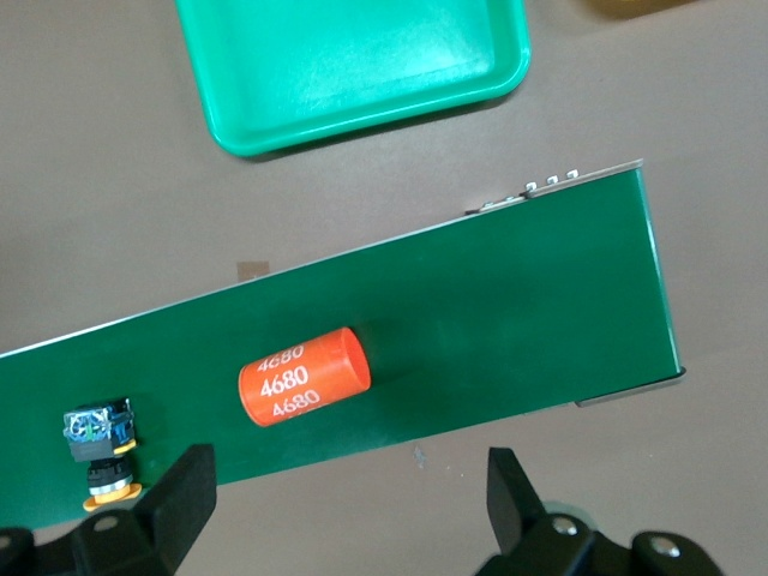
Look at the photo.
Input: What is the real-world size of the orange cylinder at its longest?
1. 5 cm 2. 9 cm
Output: 2. 9 cm
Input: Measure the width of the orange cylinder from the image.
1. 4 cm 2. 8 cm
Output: 1. 4 cm
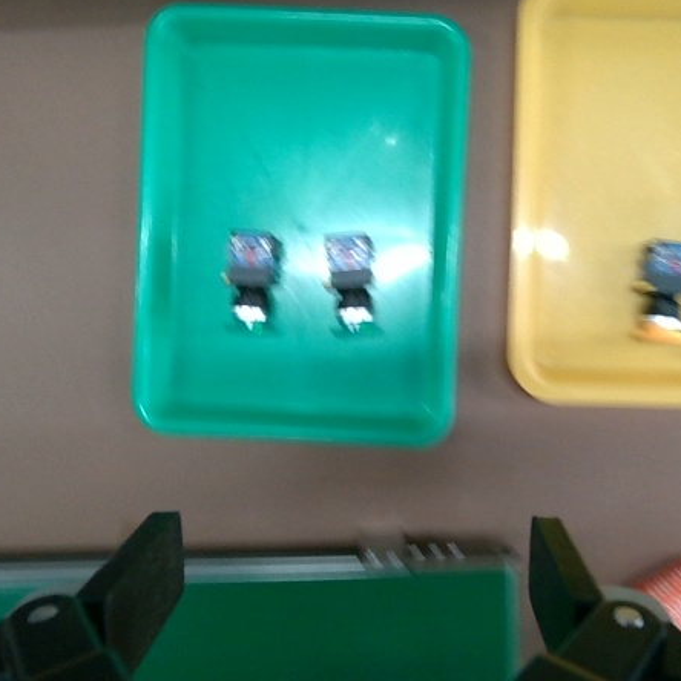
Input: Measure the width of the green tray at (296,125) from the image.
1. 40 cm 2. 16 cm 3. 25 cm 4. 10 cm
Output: 3. 25 cm
